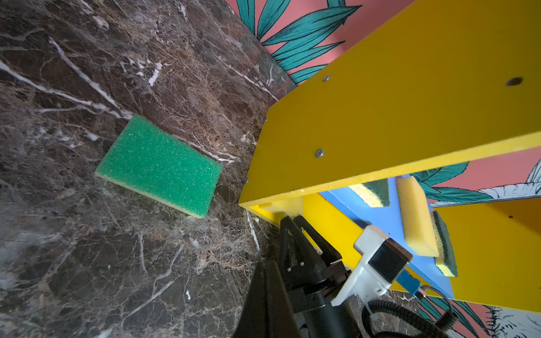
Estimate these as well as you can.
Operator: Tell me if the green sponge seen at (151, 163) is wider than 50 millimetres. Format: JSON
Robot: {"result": true}
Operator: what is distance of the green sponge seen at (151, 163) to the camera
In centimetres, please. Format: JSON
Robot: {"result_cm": 20.2}
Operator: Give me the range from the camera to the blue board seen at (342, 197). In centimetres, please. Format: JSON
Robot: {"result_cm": 20.2}
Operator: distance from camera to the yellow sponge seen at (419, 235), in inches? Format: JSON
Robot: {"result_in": 11.3}
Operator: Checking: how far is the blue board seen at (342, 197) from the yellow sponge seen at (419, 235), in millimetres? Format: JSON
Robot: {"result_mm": 186}
